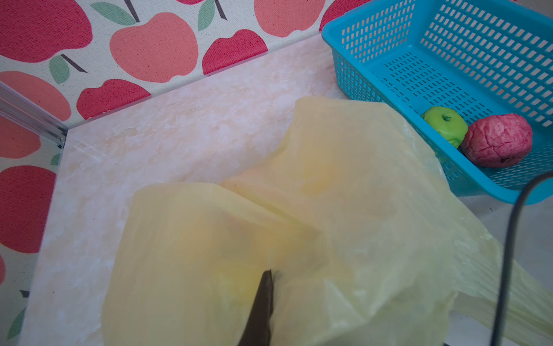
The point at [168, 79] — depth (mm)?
512
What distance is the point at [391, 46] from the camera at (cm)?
41.6
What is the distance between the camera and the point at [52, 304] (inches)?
12.2
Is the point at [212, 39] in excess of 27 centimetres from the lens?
Yes.
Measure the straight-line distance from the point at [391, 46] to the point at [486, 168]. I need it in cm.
28.8
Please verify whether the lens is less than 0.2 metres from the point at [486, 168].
No.
